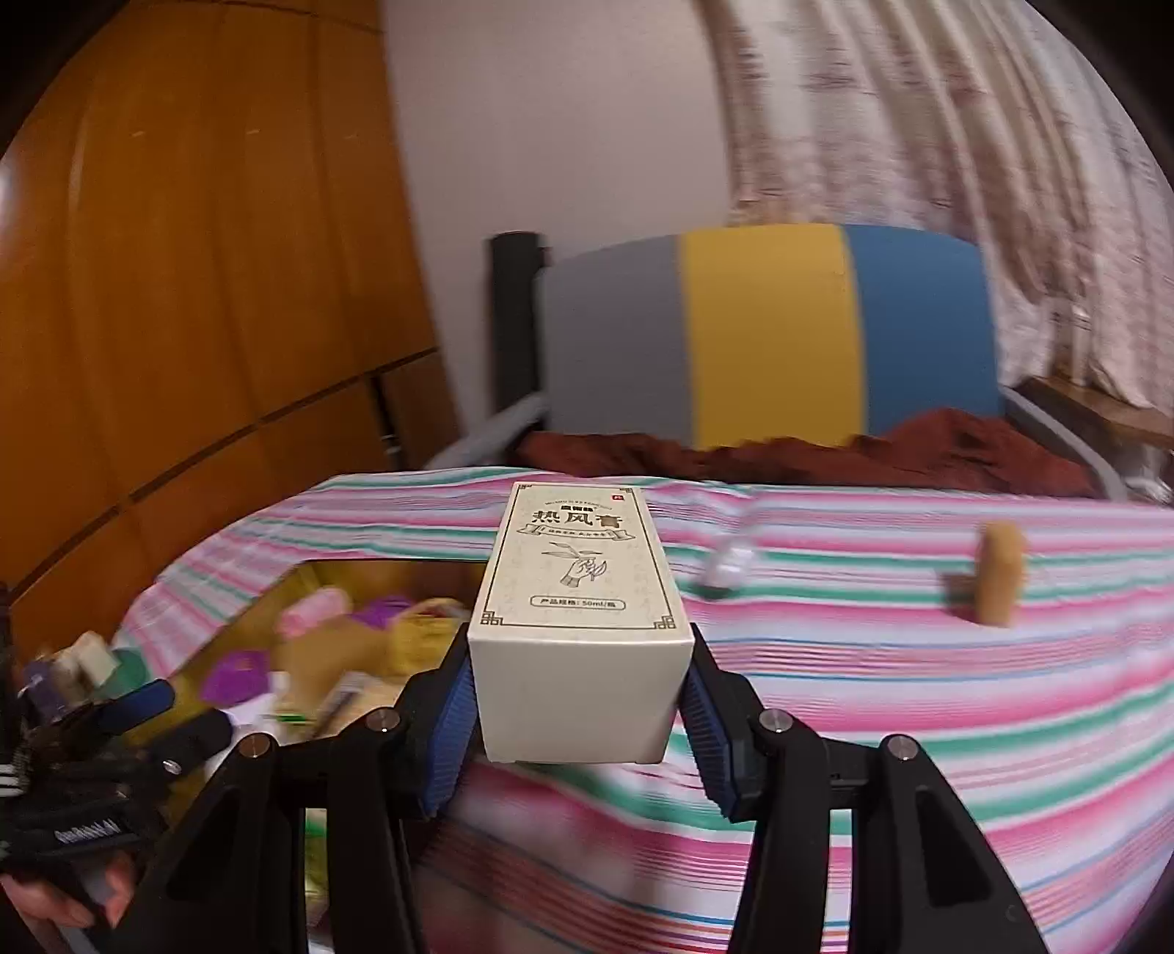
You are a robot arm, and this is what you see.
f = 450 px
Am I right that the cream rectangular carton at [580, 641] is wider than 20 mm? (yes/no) yes
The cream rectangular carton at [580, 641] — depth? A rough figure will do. approx. 10 cm
